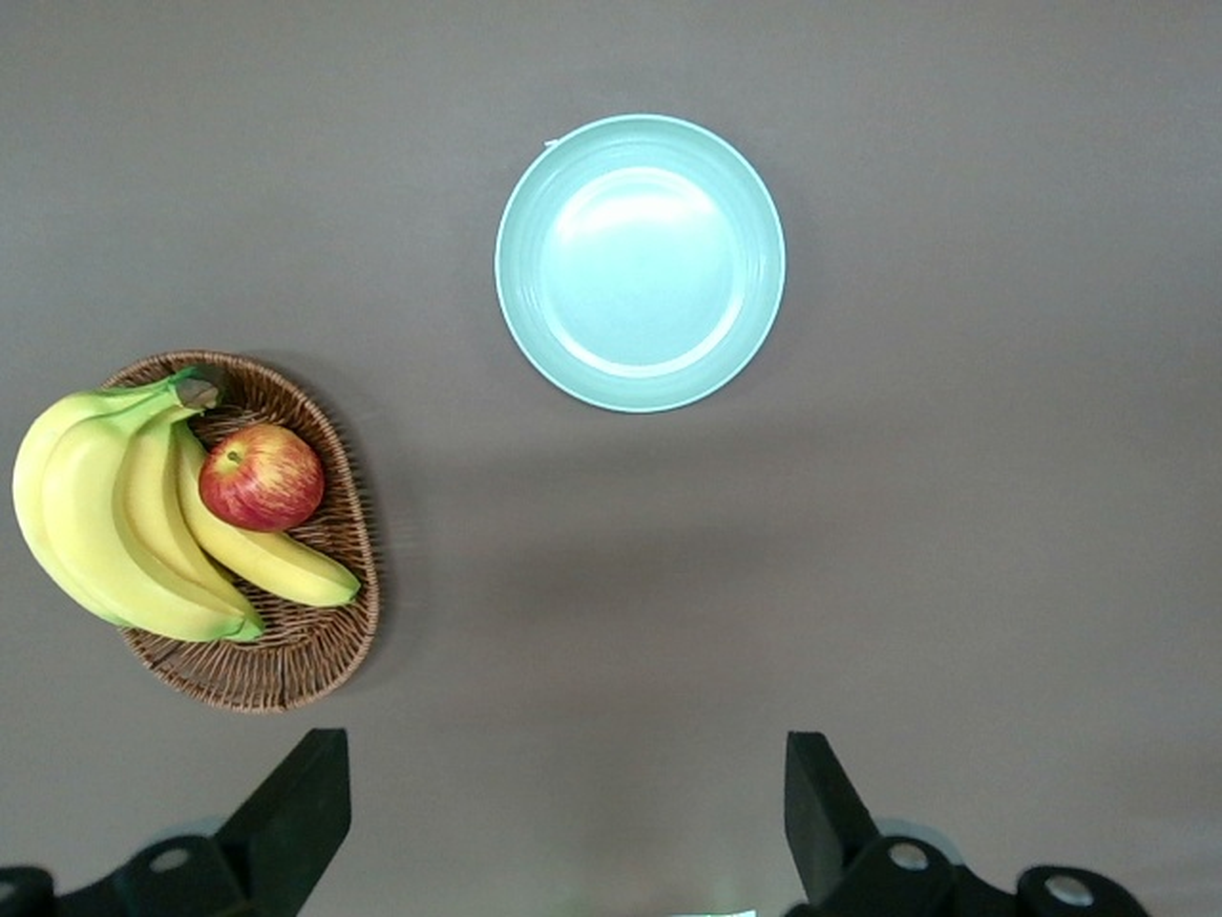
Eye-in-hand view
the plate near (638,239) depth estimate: 20.4 inches
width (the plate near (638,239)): 7.8 inches
